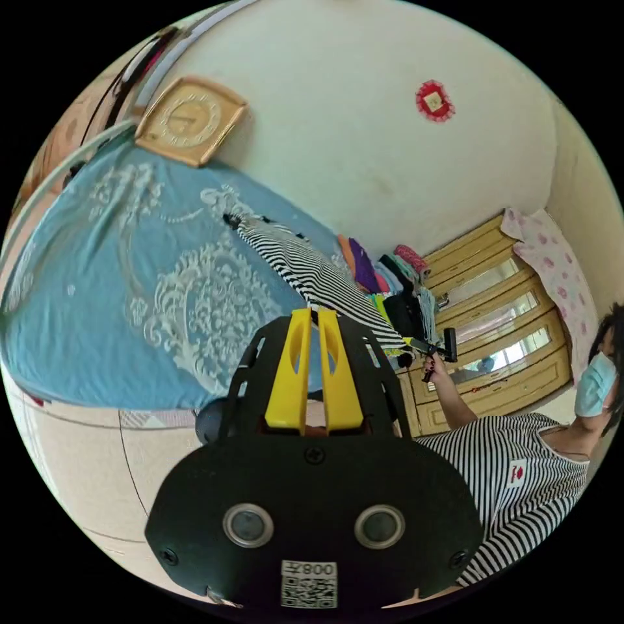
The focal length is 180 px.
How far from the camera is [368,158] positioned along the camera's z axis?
1.096 meters

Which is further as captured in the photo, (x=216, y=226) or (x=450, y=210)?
(x=450, y=210)

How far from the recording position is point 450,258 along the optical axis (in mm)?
2239

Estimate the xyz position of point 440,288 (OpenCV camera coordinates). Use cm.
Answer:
(187.0, -42.3, 231.2)

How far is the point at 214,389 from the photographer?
1.581ft

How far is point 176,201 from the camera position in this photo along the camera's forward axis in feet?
1.942

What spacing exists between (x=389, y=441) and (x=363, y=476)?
0.050ft

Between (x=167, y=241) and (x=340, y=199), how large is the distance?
1.454 metres

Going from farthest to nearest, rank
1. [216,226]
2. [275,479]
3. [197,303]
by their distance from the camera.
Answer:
[216,226]
[197,303]
[275,479]

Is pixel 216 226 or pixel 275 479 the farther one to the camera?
pixel 216 226

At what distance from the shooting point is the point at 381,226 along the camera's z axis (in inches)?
72.47

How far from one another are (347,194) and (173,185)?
135.8 cm

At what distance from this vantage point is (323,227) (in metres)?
1.650

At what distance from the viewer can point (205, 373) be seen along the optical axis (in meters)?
0.482

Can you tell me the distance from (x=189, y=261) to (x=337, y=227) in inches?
61.45

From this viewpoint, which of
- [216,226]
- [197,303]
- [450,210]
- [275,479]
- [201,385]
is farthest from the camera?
[450,210]

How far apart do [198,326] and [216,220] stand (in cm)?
55.4

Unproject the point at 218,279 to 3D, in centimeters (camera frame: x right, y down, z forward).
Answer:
(-37.9, -15.1, 65.3)

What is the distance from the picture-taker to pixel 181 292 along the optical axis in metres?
0.521

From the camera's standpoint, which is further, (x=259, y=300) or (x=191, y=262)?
(x=259, y=300)

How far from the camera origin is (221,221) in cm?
76.5

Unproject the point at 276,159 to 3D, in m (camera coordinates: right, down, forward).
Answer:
(-0.272, -1.141, 1.014)

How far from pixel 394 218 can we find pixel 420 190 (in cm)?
43.1
